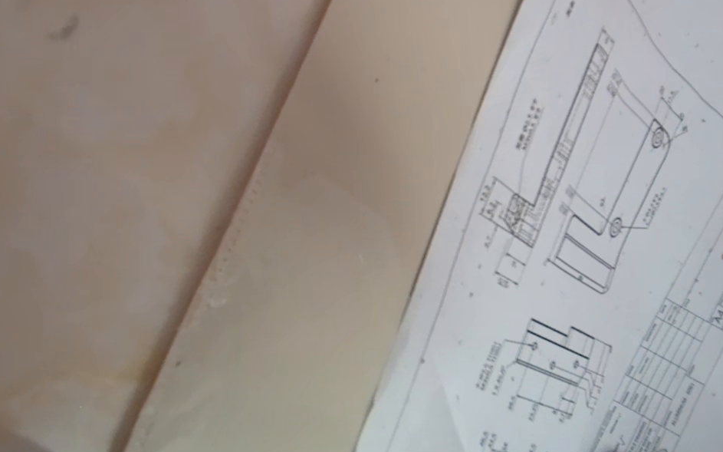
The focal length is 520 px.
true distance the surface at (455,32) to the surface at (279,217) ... 2.5 inches
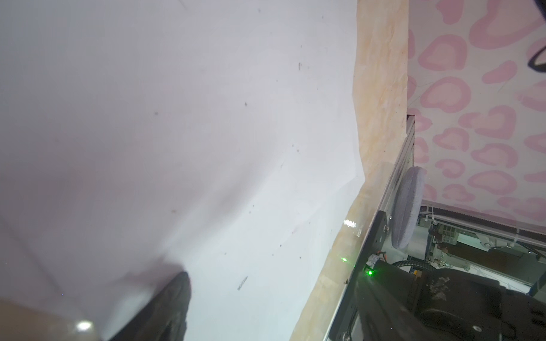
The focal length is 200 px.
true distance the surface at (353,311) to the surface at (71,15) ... 14.6 inches
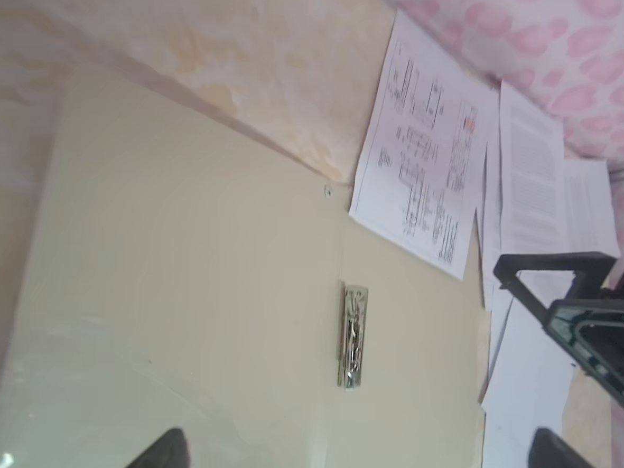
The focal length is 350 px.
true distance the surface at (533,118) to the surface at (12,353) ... 30.1 inches
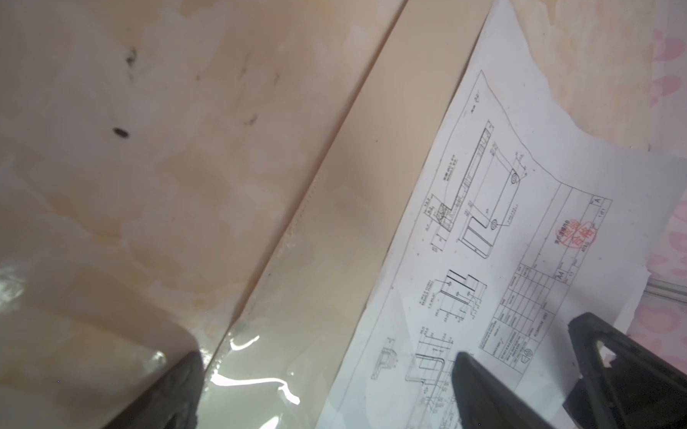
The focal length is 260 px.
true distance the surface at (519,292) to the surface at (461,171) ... 5.4 inches
